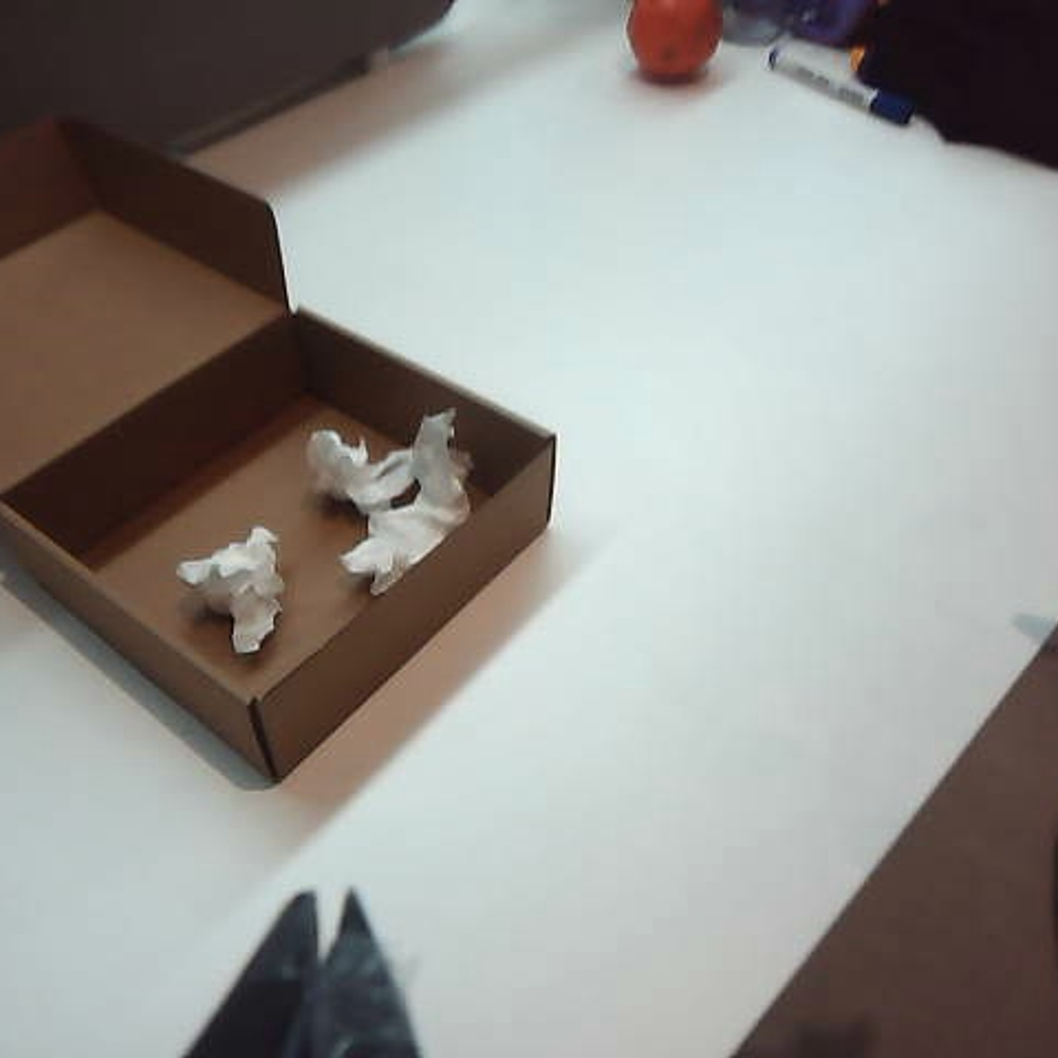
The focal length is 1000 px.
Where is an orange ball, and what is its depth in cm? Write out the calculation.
Pixel: (671, 38)
Edges: (629, 42), (717, 42)
Apparent span = 717 - 629 = 88 px
Actual span ~ 7.3 cm
Distance = focal length * actual span / apparent span = 1000 * 7.3 / 88 = 83.0 cm
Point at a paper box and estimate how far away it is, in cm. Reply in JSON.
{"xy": [362, 684], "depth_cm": 45.2}
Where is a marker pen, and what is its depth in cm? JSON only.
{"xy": [840, 82], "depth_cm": 84.9}
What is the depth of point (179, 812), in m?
0.430
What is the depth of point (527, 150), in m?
0.809
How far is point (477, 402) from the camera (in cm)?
50.9
